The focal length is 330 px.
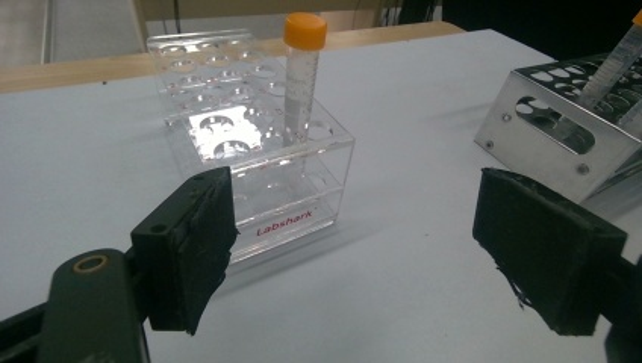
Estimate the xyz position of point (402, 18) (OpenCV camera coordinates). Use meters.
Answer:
(0.370, -0.724, 1.461)

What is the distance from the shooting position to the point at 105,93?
30.6cm

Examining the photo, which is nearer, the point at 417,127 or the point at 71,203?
the point at 71,203

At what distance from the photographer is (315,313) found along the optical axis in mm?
177

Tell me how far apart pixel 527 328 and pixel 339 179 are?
13.6 centimetres

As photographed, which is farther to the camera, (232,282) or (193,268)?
(232,282)

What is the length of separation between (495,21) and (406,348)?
1325 mm

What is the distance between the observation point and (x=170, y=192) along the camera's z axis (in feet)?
0.744

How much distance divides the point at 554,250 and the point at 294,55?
0.444 feet

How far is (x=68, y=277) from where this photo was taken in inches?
2.31

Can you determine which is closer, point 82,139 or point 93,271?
point 93,271

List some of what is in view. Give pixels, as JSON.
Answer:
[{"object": "clear plastic rack", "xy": [229, 144]}]

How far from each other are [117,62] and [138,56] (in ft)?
0.088

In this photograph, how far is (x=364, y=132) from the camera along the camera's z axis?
30.4 centimetres

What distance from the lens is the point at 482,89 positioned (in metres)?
0.396

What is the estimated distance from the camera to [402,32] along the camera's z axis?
561 mm

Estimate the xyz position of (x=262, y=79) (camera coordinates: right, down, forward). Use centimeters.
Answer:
(-3.7, -6.6, 21.4)

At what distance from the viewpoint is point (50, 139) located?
0.252 meters
